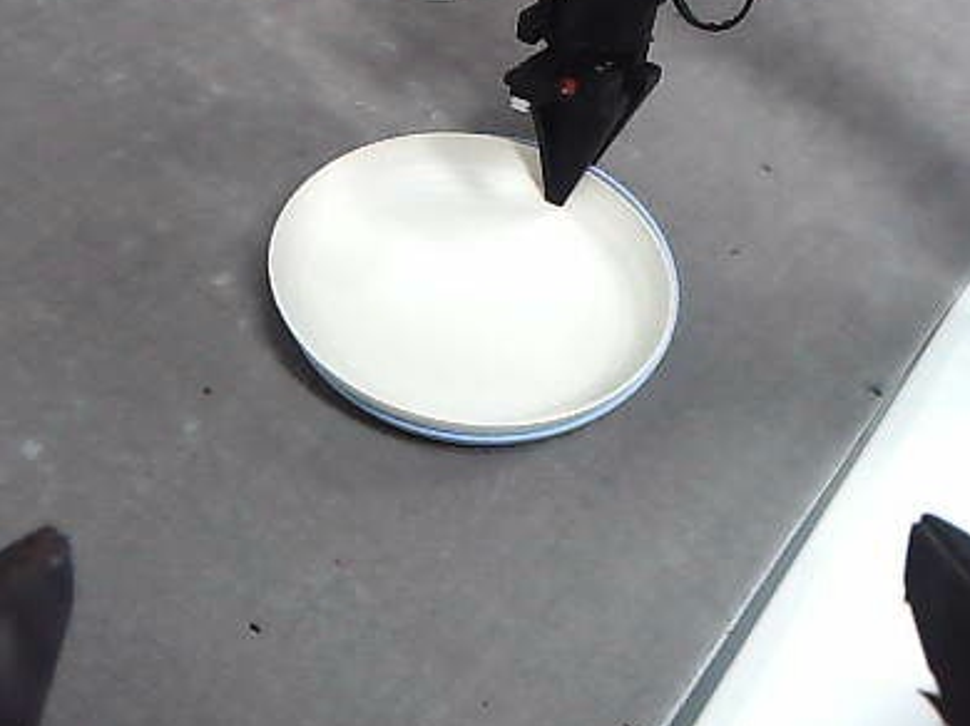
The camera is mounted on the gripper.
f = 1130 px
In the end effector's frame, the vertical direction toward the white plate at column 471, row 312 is down.
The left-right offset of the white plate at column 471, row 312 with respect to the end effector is 1.3 centimeters to the left.
